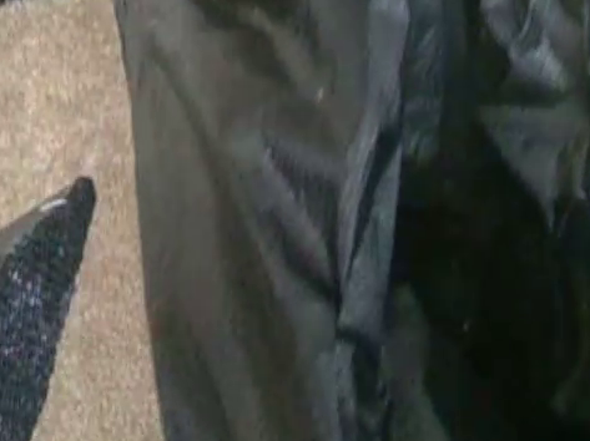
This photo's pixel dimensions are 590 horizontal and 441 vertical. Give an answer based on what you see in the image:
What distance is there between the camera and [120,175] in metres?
0.419

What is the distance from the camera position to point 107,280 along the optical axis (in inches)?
15.68

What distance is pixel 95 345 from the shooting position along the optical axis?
0.387 meters

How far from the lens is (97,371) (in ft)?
1.259

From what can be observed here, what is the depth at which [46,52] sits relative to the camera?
0.433 metres
